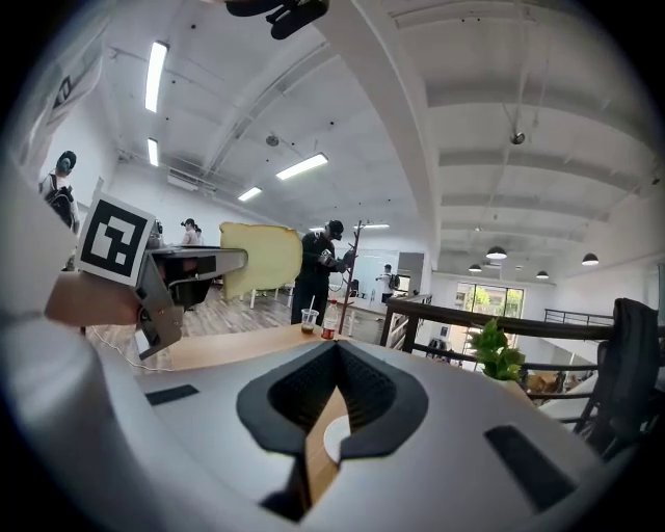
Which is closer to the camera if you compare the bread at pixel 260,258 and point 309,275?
The bread at pixel 260,258
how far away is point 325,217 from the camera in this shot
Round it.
684cm
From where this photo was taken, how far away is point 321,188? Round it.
461cm
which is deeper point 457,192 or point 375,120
Point 457,192
